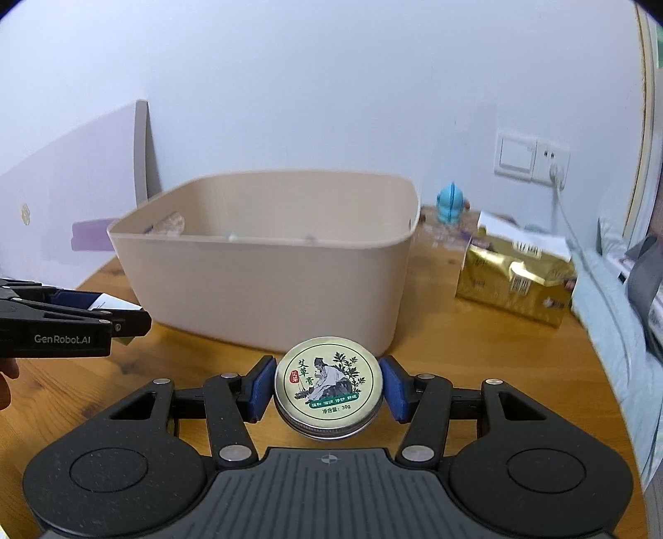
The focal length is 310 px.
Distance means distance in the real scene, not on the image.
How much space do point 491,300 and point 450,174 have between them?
0.35m

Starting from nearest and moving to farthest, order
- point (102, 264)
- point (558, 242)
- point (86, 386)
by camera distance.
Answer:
point (86, 386) < point (558, 242) < point (102, 264)

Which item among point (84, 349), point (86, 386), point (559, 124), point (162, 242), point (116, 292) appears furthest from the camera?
point (559, 124)

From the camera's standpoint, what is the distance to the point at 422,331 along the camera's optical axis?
294mm

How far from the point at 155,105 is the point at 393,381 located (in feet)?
2.65

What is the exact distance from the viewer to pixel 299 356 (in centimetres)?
13.6

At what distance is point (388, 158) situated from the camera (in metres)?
0.56

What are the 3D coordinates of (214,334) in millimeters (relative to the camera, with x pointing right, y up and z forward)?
(-105, -40, 269)

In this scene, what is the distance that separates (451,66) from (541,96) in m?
0.19

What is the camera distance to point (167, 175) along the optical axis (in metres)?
0.68

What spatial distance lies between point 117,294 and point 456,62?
2.271ft

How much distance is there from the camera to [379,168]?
578 millimetres

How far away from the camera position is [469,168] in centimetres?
53.5

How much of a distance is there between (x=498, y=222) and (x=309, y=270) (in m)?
0.28

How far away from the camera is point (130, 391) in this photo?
0.773 feet

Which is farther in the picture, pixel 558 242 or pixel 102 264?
pixel 102 264

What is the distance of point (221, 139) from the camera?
602 mm

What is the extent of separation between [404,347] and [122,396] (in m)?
0.27

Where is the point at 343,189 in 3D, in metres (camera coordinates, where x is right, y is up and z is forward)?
(0.018, 0.124, 0.362)

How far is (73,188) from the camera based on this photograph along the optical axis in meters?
0.65

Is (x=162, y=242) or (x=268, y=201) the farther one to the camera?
(x=268, y=201)

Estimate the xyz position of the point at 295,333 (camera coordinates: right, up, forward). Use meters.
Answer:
(-0.027, -0.034, 0.243)

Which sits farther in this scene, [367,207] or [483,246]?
[367,207]
